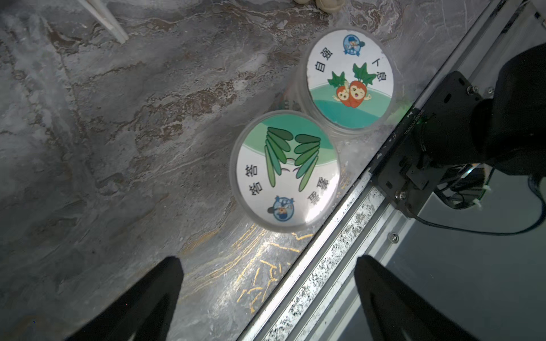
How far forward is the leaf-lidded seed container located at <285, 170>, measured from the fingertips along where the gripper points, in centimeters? about 5.6 centimeters
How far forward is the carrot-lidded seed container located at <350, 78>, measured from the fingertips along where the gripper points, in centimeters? about 9.7 centimeters
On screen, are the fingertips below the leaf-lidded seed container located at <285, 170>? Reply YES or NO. YES
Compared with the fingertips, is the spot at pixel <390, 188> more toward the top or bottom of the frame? top
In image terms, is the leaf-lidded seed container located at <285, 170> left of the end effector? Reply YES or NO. NO
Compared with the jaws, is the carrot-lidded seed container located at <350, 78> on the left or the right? right
